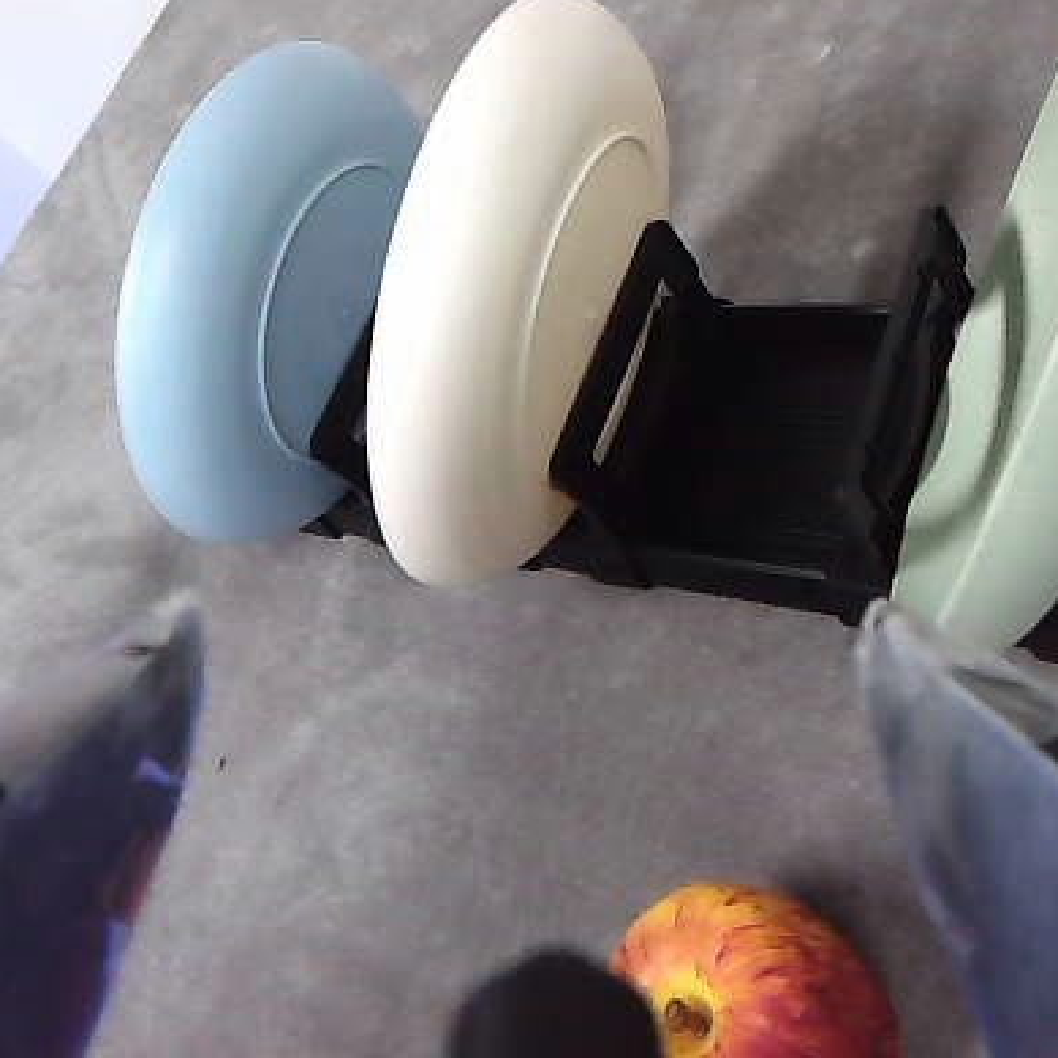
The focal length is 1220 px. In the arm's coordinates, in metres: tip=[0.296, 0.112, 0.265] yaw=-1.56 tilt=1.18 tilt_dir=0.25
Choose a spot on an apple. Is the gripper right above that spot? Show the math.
Apple: pixel (749, 980)
Spot straight below the gripper: below the image
Gap right in the image: about -0.049 m
Gap up in the image: about 0.024 m
Image right, in the arm's axes = (cos(yaw), sin(yaw)) = (cos(-1.56), sin(-1.56)) = (0.011, -1.000)
Image up, in the arm's axes = (-sin(yaw), cos(yaw)) = (1.000, 0.011)
Move = gap right * image right + gap up * image up = -0.049 * (0.011, -1.000) + 0.024 * (1.000, 0.011) = (0.023, 0.049) m
Target = tip + move = (0.296, 0.112) + (0.023, 0.049) = (0.319, 0.161) m
Length of the move = sqrt(0.023^2 + 0.049^2) = 0.054 m
Lined up (within 0.02 m)? 0.054 >= 0.02, so no
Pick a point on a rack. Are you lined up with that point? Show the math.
Rack: pixel (762, 436)
Spot straight below the gripper: below the image
Gap right in the image: about -0.037 m
Gap up in the image: about 0.219 m
Image right, in the arm's axes = (cos(yaw), sin(yaw)) = (cos(-1.56), sin(-1.56)) = (0.011, -1.000)
Image up, in the arm's axes = (-sin(yaw), cos(yaw)) = (1.000, 0.011)
Move = gap right * image right + gap up * image up = -0.037 * (0.011, -1.000) + 0.219 * (1.000, 0.011) = (0.219, 0.039) m
Target = tip + move = (0.296, 0.112) + (0.219, 0.039) = (0.515, 0.151) m
Length of the move = sqrt(0.219^2 + 0.039^2) = 0.222 m
Lined up (within 0.02 m)? 0.222 >= 0.02, so no
